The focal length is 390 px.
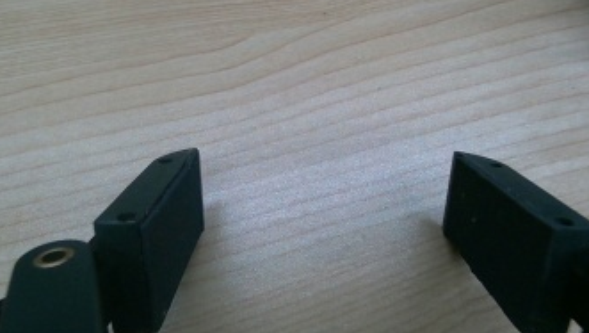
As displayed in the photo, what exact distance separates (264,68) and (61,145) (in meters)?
0.071

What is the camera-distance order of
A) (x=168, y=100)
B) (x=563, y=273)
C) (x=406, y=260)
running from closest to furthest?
(x=563, y=273) → (x=406, y=260) → (x=168, y=100)

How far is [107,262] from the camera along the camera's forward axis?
66 millimetres

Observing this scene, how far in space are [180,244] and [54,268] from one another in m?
0.025

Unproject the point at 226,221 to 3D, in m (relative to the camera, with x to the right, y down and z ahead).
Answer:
(-0.020, 0.016, 0.112)

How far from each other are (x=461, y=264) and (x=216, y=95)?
0.092 meters

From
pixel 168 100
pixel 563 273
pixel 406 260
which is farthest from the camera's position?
pixel 168 100

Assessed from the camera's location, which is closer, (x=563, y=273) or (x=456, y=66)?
(x=563, y=273)

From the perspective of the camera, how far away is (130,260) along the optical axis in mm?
66

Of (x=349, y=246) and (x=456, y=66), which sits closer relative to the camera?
(x=349, y=246)

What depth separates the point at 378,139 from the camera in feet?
0.410

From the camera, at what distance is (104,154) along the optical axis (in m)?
0.121

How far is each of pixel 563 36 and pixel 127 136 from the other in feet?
0.534

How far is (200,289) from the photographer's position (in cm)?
10.3

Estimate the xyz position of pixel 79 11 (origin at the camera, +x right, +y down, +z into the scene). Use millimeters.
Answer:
(-84, -61, 147)

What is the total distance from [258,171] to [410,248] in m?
0.049

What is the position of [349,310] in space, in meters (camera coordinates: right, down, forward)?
(0.014, 0.038, 0.102)

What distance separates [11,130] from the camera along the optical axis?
0.123 metres

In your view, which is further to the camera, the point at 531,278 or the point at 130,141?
the point at 130,141

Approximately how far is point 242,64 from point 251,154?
36 millimetres

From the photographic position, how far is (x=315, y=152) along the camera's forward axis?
123 millimetres

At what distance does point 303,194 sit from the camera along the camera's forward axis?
116mm

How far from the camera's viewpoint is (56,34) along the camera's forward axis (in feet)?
0.465
